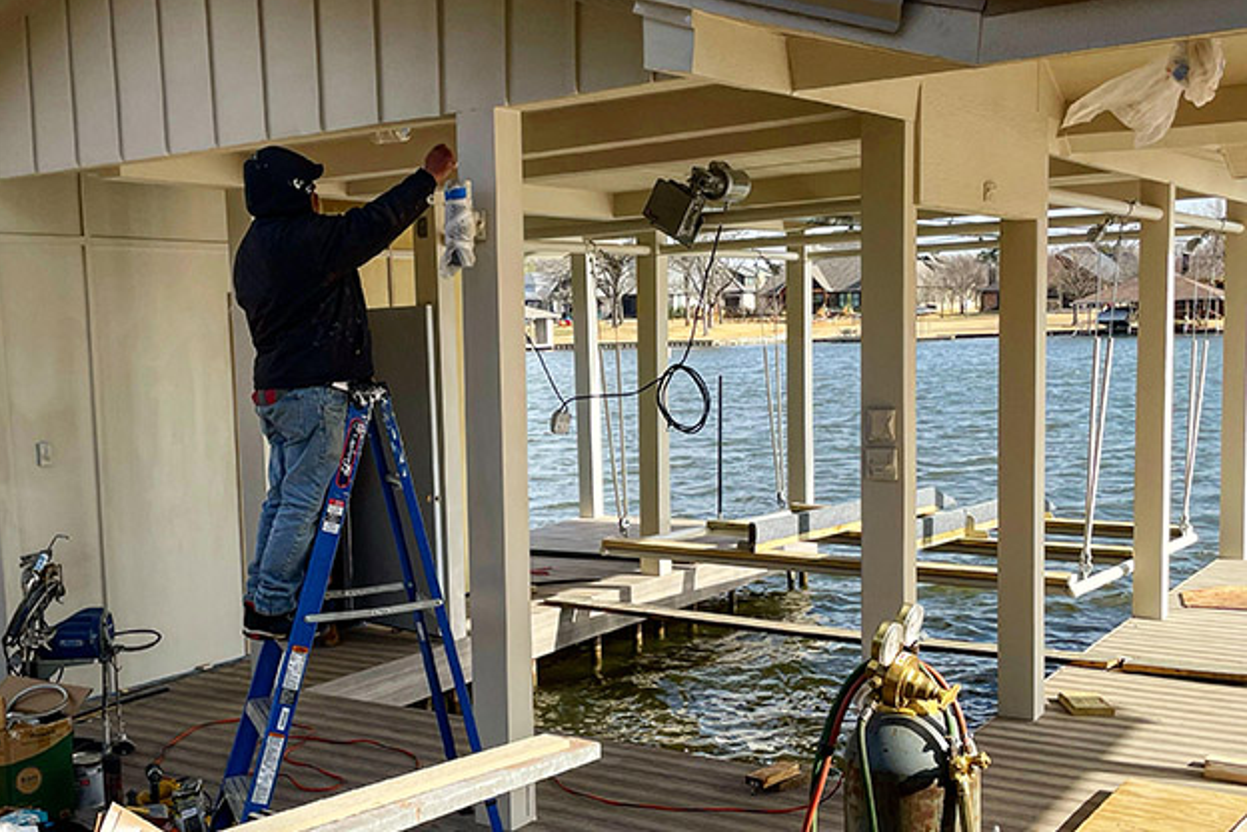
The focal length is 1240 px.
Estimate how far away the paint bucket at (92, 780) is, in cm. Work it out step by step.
Opposite edges: (87, 752), (92, 816)
True size ~ 23.9 cm
Apparent size = sqrt((92 - 87)**2 + (816 - 752)**2) = 64 px
Distance = focal length * true size / apparent size = 1240 * 23.9 / 64 = 463.1 cm
